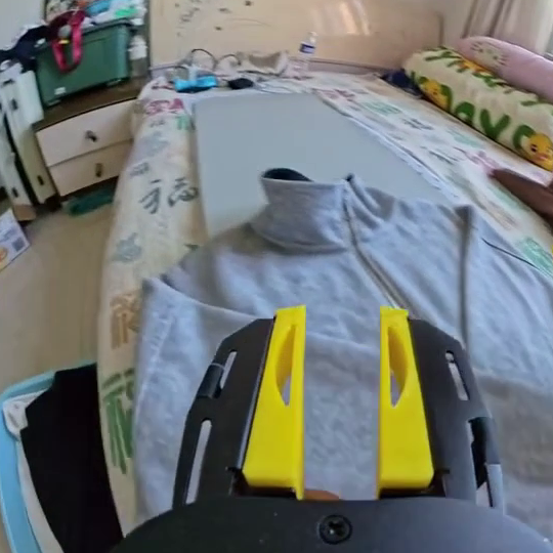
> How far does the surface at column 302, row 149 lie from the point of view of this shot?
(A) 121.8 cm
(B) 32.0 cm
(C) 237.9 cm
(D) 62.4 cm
(D) 62.4 cm
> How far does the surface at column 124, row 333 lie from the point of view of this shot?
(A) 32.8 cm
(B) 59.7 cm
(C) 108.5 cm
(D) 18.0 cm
(A) 32.8 cm
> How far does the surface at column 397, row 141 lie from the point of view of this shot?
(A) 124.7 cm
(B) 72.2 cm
(B) 72.2 cm
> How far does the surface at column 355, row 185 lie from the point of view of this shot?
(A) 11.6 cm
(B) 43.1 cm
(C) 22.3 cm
(B) 43.1 cm
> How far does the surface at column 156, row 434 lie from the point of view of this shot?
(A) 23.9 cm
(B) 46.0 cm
(A) 23.9 cm
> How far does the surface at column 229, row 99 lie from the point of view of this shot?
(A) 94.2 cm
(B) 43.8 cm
(A) 94.2 cm
